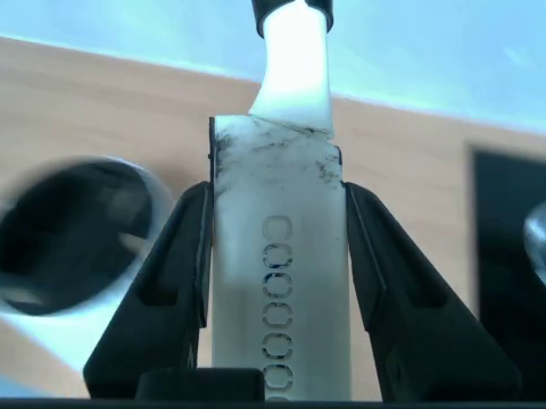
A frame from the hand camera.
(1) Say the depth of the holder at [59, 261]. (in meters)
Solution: 0.273
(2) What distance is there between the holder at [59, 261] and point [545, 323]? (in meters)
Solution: 0.514
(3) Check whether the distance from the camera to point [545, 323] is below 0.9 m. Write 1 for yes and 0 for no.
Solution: 1
